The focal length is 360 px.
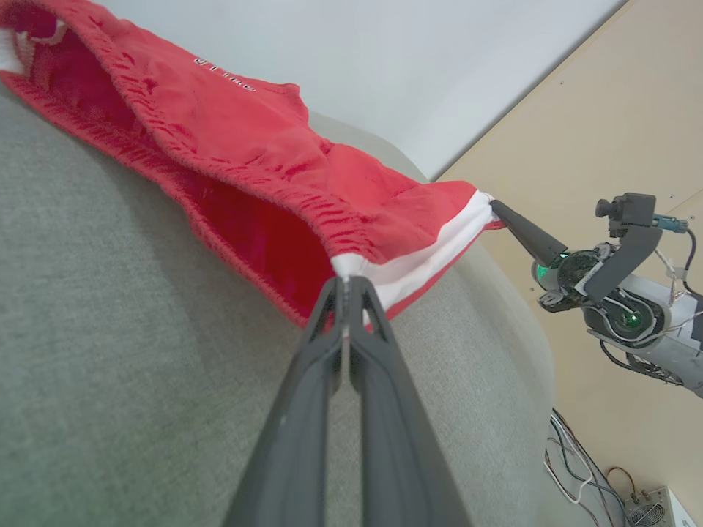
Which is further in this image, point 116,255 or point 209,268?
point 209,268

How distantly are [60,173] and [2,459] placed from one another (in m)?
0.10

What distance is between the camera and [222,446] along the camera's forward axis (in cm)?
11.1

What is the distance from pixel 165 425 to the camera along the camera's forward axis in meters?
0.10

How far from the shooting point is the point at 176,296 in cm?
13.4

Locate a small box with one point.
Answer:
(649,505)

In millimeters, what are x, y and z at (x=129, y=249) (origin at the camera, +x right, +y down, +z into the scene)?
(-84, -5, 131)

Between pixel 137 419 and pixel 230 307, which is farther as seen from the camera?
pixel 230 307

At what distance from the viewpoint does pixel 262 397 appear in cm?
13.6

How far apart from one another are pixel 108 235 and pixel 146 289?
0.03 m

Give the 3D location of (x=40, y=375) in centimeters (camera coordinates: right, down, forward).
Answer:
(-8.0, 2.9, 8.5)

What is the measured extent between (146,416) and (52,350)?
31 mm

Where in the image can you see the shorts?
(253, 153)

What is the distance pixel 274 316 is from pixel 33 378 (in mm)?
98

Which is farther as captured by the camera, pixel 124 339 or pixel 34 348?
pixel 124 339

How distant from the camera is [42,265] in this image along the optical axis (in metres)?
0.10

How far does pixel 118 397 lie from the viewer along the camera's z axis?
0.10 metres

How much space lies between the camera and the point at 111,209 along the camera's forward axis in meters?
0.14

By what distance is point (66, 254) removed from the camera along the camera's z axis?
0.11 m
